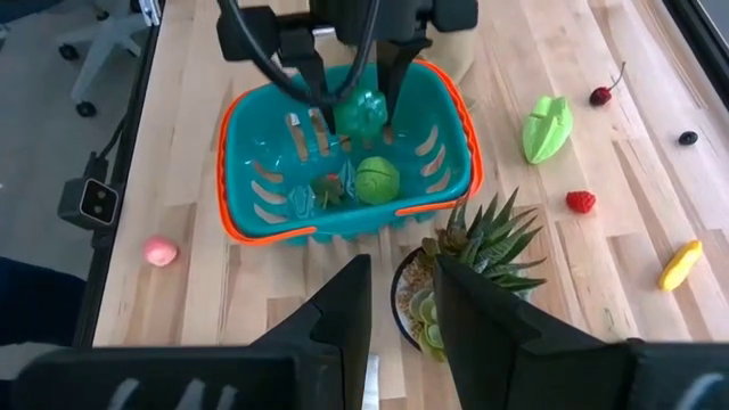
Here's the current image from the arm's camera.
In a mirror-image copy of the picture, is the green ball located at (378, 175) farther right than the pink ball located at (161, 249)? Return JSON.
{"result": "no"}
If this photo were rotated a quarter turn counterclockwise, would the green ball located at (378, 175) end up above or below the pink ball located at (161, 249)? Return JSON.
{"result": "above"}
